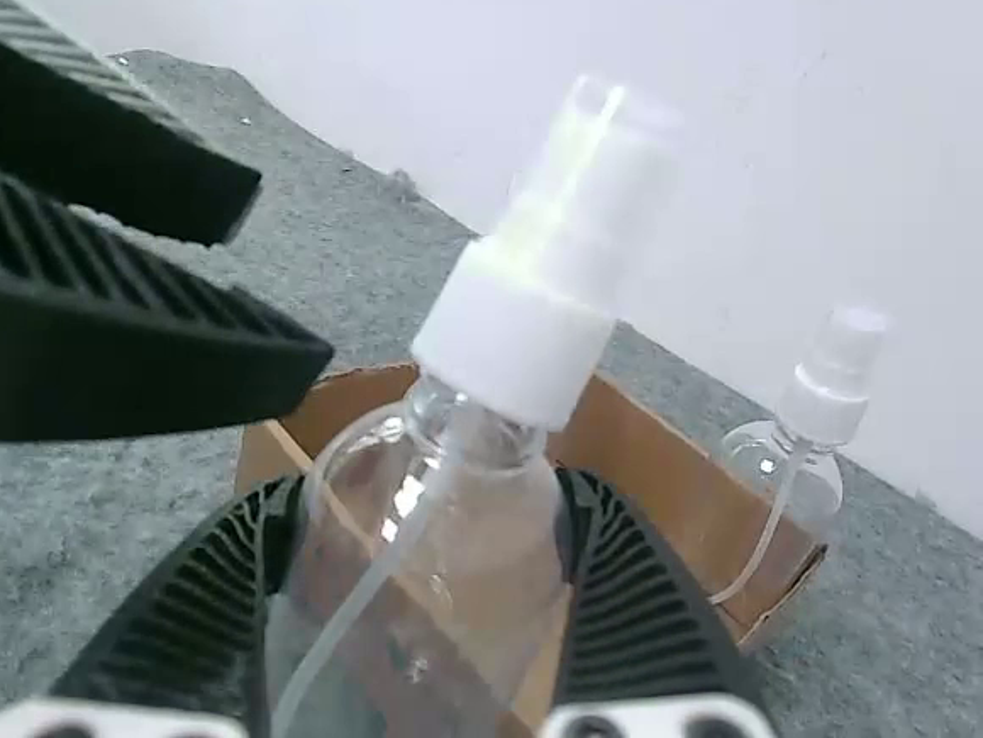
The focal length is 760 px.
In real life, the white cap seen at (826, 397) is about 43 millimeters long.
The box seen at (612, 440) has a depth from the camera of 328 millimeters.
